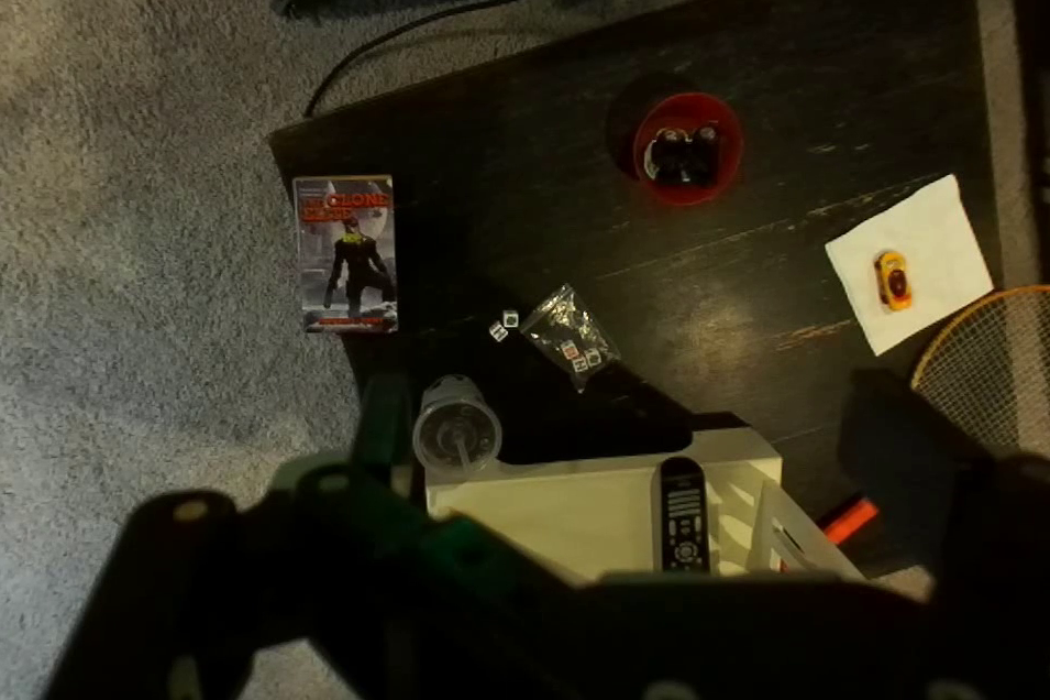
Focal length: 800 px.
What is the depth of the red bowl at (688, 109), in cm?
86.7
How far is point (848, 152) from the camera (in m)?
0.929
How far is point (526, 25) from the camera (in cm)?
122.1
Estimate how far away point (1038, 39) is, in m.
1.210
